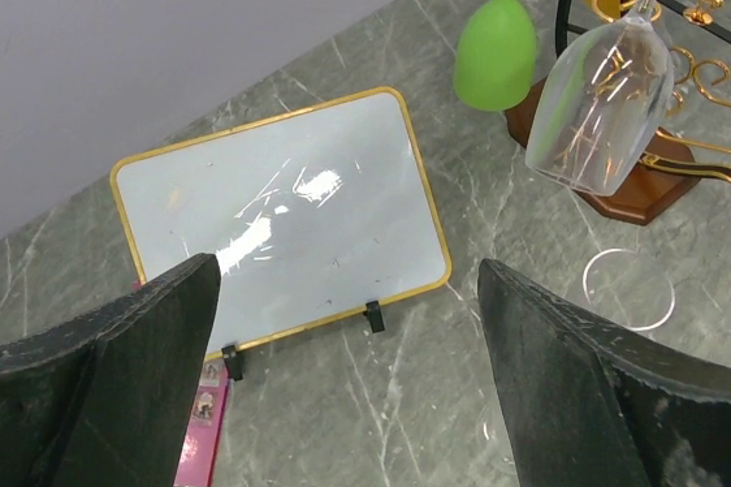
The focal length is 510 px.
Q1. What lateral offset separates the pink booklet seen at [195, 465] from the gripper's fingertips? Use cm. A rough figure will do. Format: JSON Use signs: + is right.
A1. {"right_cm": -15}

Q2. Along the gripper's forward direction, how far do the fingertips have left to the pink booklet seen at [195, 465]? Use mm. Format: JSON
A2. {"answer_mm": 37}

